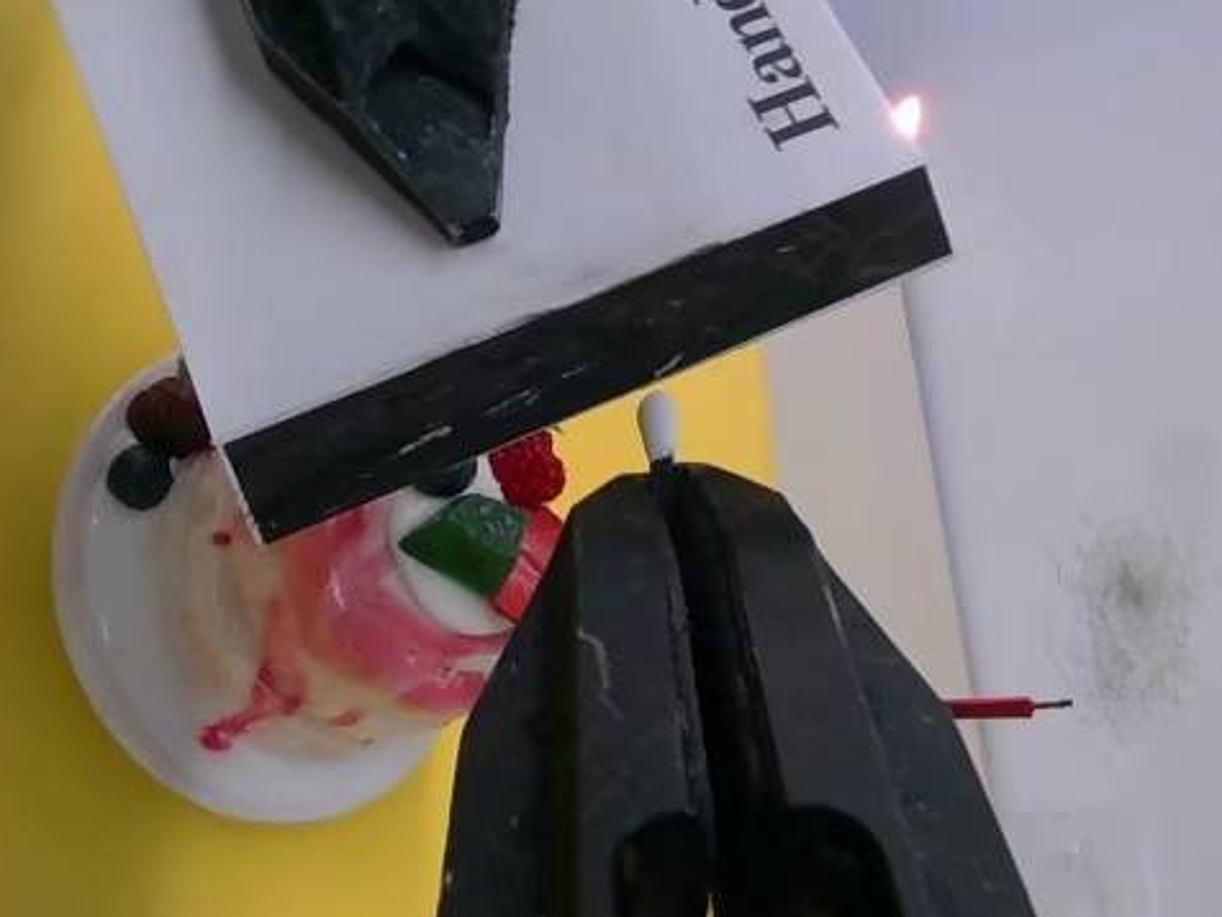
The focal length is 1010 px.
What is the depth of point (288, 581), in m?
0.213
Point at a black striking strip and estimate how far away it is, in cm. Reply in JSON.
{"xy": [352, 450], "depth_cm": 10.5}
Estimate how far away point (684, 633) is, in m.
0.071
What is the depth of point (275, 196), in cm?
10.9
